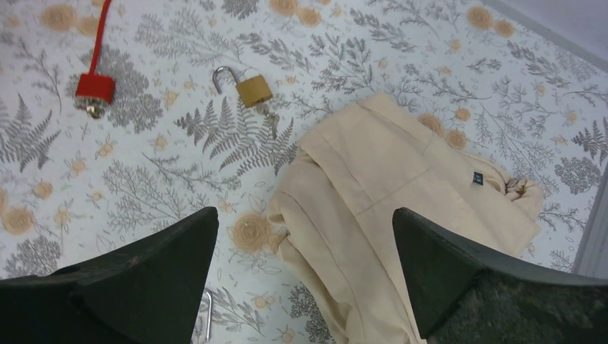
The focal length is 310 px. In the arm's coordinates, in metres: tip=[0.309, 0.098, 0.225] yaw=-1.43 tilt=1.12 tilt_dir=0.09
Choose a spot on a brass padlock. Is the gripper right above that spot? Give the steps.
Brass padlock: pixel (252, 89)
Spot straight below the gripper: (292, 231)
Error right in the picture ≈ -0.049 m
Error up in the picture ≈ 0.178 m
Picture right, in the arm's axes = (cos(yaw), sin(yaw)) = (cos(-1.43), sin(-1.43)) = (0.140, -0.990)
Picture up, in the arm's axes = (-sin(yaw), cos(yaw)) = (0.990, 0.140)
Move = error right * picture right + error up * picture up = -0.049 * (0.140, -0.990) + 0.178 * (0.990, 0.140) = (0.169, 0.073) m
New position = tip + move = (0.309, 0.098) + (0.169, 0.073) = (0.478, 0.171) m
Distance to move = sqrt(0.169^2 + 0.073^2) = 0.184 m
Lined up (within 0.02 m)? 0.184 >= 0.02, so no
